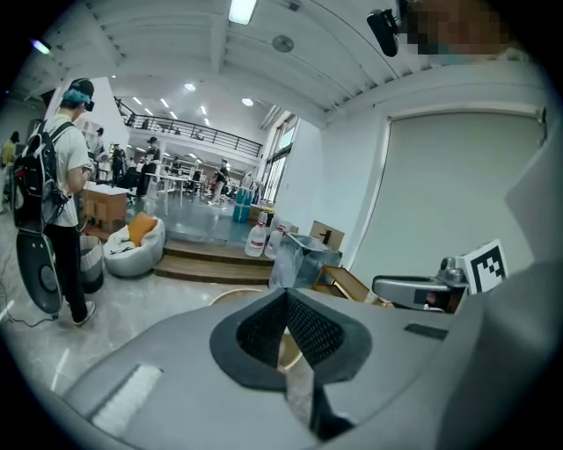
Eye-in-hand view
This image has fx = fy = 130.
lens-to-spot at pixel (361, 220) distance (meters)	1.36
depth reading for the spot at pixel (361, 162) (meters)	1.34
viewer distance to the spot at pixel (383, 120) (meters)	1.14
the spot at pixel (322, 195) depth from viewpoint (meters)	1.92
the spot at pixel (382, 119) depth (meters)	1.13
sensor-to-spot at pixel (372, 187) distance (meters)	1.30
